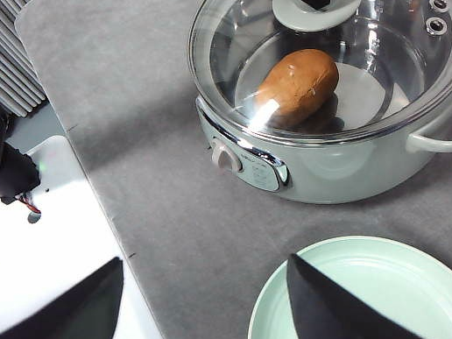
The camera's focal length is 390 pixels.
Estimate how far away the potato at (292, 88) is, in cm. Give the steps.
Real size ≈ 6.0 cm
Endpoints: (272, 68), (315, 111)
Apparent size = √((315 - 272)² + (111 - 68)²) = 61 px
Depth = focal length · real size / apparent size = 390 · 6.0 / 61 = 38.4 cm
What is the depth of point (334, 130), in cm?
42.0
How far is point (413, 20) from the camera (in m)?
0.365
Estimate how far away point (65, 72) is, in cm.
62.6
